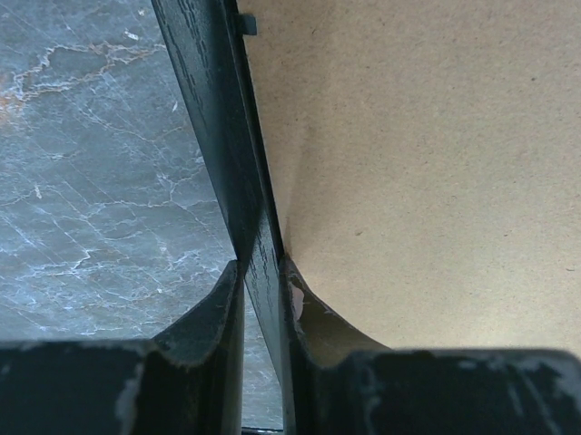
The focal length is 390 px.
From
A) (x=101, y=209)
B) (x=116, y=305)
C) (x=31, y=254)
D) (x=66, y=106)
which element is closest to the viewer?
(x=66, y=106)

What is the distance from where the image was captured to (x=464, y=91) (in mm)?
97

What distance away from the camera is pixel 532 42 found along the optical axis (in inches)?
3.47

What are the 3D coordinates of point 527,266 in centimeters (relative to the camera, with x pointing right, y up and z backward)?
(8.5, -1.8, -14.6)

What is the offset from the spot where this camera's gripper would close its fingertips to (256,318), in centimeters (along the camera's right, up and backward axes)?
(-0.6, -3.0, -4.0)

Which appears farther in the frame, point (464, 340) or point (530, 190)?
point (464, 340)

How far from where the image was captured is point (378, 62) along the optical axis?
9.3 centimetres

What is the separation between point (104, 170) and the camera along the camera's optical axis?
0.435 feet

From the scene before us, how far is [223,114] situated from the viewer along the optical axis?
0.108 meters

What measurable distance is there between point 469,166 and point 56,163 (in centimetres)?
13.3

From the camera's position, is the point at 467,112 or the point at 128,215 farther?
the point at 128,215

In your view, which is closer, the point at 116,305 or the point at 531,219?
the point at 531,219

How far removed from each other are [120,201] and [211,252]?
4.2 centimetres

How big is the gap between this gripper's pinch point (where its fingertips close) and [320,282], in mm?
30

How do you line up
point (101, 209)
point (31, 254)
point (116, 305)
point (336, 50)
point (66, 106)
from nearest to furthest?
1. point (336, 50)
2. point (66, 106)
3. point (101, 209)
4. point (31, 254)
5. point (116, 305)

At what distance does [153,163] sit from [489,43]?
0.101 metres

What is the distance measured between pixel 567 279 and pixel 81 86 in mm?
178

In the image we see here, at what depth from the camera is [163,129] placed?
11.9 cm

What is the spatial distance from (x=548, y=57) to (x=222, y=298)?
0.311 feet

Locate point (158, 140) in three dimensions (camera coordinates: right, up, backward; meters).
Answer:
(-0.042, 0.024, -0.122)

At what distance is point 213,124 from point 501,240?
10.2 centimetres

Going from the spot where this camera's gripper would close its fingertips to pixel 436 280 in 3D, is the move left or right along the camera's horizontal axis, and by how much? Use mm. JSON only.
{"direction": "right", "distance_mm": 68}

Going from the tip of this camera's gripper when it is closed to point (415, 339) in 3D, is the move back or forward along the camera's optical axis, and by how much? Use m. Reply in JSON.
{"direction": "forward", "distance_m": 0.044}

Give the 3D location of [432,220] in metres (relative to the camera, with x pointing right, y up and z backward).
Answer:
(0.046, -0.001, -0.132)

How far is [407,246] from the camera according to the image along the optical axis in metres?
0.143

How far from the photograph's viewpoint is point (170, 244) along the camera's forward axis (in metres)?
0.162

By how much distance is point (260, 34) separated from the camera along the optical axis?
0.300 feet
